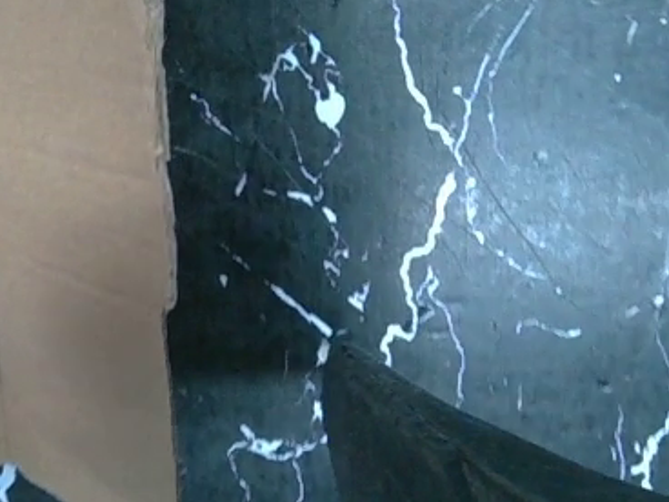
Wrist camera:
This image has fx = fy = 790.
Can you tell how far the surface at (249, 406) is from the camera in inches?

7.2 inches

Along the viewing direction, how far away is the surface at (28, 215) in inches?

6.4 inches

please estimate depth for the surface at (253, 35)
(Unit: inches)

6.1 inches

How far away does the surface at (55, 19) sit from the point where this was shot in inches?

5.9 inches

